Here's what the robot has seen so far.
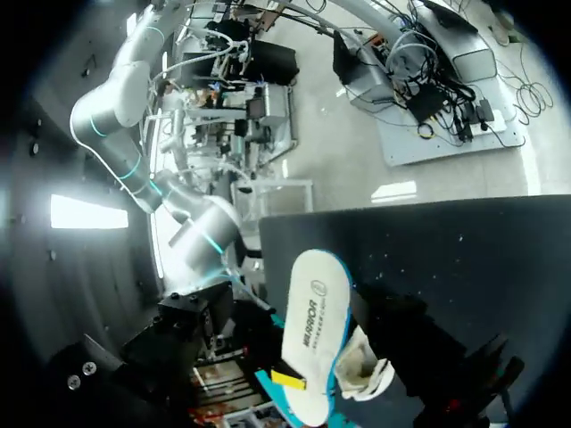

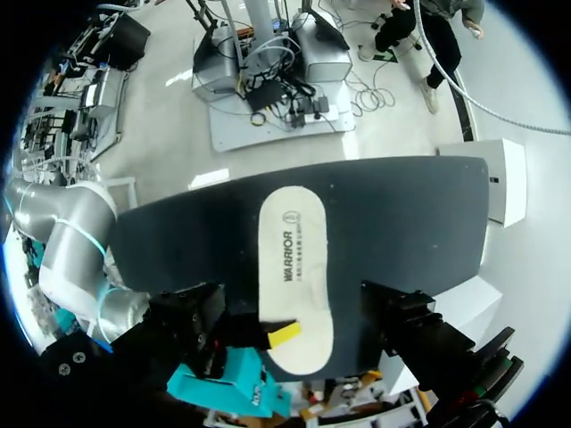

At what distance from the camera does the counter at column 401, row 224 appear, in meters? around 0.35 metres
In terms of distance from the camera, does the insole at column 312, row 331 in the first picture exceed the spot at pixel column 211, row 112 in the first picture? no
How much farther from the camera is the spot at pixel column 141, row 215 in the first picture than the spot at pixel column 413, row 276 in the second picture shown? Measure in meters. 3.68 metres
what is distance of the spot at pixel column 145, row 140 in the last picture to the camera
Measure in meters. around 0.99 metres
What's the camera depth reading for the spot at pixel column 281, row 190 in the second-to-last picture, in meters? around 2.10 metres
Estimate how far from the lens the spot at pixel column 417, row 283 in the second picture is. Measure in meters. around 0.38 metres
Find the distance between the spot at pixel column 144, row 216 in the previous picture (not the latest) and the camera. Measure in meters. around 4.12 metres
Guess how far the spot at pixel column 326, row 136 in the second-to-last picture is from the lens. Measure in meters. around 1.41 metres
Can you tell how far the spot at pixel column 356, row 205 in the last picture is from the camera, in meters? around 0.34 metres
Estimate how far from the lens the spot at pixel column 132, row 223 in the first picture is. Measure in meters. around 3.88 metres
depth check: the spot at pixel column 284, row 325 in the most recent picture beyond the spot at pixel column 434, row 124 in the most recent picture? no
